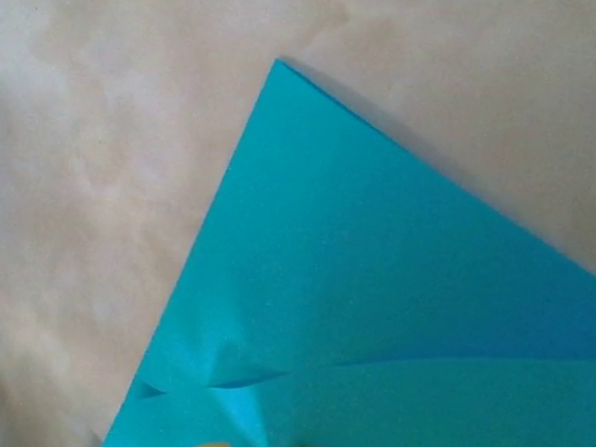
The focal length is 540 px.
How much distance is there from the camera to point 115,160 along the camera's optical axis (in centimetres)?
9.7

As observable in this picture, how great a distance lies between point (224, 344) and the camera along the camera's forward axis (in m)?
0.088

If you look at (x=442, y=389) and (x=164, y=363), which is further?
(x=164, y=363)

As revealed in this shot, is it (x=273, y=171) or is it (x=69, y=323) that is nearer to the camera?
(x=273, y=171)

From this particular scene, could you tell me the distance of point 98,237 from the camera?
0.342 feet

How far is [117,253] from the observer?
10.2 cm

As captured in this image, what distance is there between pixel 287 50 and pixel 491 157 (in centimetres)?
3.0

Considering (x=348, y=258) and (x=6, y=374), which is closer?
(x=348, y=258)

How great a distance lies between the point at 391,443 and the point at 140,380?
0.053 metres

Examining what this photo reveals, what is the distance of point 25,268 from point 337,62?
0.090 metres

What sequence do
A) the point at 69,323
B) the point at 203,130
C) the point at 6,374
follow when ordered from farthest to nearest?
1. the point at 6,374
2. the point at 69,323
3. the point at 203,130

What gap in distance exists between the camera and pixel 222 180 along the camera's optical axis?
83 mm

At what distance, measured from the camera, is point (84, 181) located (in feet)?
0.338

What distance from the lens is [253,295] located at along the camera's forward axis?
0.083 metres

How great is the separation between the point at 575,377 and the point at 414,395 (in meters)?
0.019

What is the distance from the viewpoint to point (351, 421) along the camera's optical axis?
77mm

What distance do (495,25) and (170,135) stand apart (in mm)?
51

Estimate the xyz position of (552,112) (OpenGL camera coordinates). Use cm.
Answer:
(2.7, 1.2, -5.9)

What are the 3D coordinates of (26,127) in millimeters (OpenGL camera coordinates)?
(-56, 20, -110)

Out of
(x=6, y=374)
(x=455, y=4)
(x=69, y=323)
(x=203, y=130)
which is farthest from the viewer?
(x=6, y=374)

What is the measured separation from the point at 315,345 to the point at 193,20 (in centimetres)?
5.1

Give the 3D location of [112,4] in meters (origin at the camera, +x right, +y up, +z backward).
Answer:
(-0.030, 0.036, -0.090)

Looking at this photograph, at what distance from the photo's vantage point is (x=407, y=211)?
6.7 centimetres
